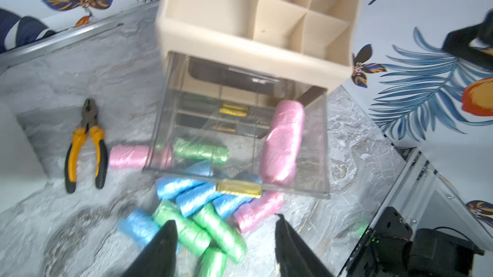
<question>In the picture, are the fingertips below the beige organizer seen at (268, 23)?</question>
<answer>yes</answer>
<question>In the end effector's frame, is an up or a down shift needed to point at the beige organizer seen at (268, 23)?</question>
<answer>up</answer>
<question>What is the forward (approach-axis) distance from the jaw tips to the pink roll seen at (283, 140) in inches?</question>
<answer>4.9</answer>
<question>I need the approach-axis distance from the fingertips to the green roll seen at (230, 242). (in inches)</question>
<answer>5.3</answer>
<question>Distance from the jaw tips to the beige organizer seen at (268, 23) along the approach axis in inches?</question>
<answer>6.9</answer>
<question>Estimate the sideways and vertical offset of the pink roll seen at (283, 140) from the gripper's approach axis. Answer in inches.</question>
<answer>2.6 right and 0.9 down</answer>
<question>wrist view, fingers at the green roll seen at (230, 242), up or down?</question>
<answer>down</answer>
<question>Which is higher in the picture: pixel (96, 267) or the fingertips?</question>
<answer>the fingertips</answer>
